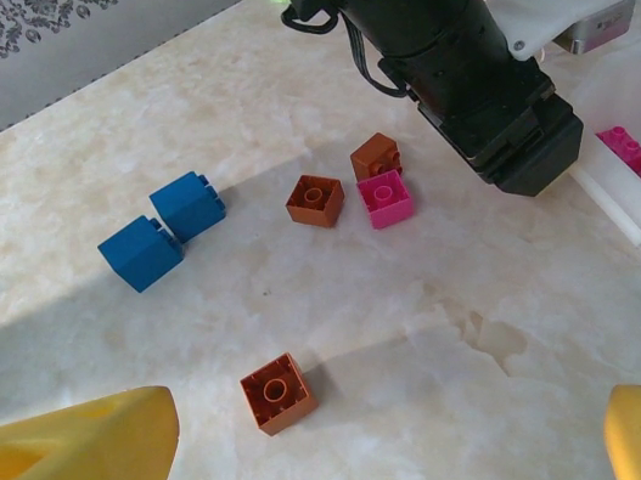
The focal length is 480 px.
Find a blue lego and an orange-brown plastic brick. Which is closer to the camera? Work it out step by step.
Blue lego: pixel (141, 252), depth ≈ 32.9 cm
Orange-brown plastic brick: pixel (280, 395), depth ≈ 27.6 cm
Compare the depths: 27.6 < 32.9
Closer: orange-brown plastic brick
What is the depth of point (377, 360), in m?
0.29
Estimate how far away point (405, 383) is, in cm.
28.1
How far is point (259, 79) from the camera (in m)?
0.49
